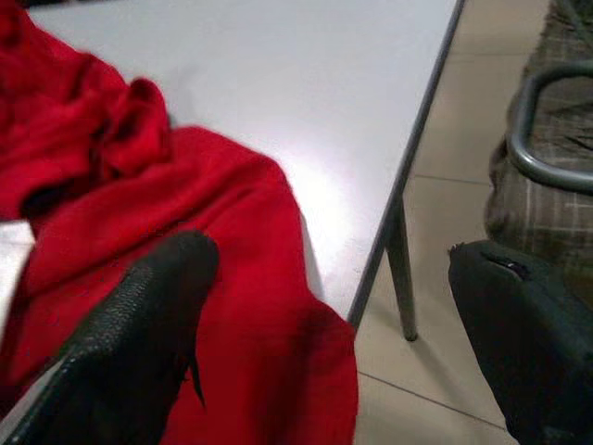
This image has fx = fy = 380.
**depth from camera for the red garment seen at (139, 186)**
17.5 cm

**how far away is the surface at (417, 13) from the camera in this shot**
24.0 cm

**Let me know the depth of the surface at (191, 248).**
8.7 cm

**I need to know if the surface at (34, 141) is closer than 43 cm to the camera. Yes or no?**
yes

